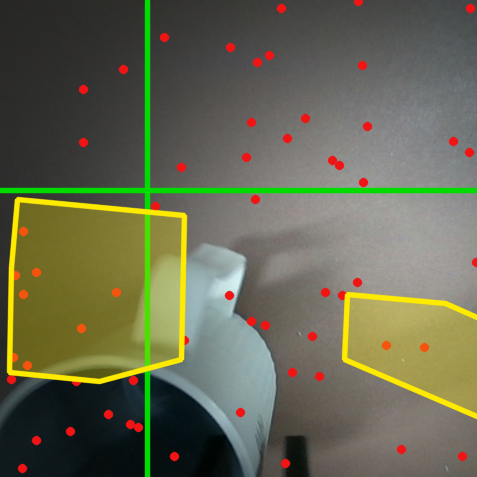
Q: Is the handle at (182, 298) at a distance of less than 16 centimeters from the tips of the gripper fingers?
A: Yep
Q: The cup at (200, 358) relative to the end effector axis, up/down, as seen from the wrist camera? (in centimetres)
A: Up by 3.9 centimeters
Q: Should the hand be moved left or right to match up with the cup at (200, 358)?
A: Left
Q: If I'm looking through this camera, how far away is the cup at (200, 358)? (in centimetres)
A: 14.9 centimeters
